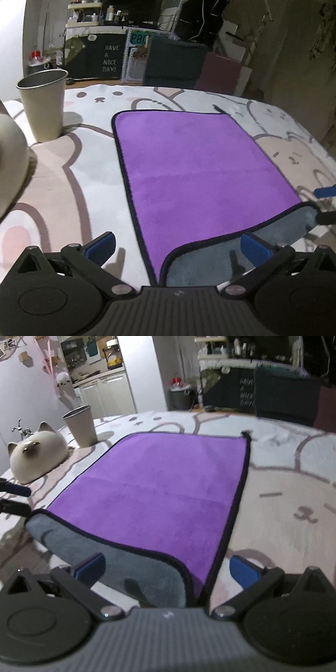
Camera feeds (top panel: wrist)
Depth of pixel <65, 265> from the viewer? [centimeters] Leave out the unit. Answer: 8.1
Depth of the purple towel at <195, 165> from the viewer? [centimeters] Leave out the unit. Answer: 29.2
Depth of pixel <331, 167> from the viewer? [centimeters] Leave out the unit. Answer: 45.0
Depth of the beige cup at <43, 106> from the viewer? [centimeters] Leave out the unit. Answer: 22.9
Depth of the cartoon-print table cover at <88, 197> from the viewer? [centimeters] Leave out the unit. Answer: 21.7
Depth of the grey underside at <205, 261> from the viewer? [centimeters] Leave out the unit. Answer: 16.7
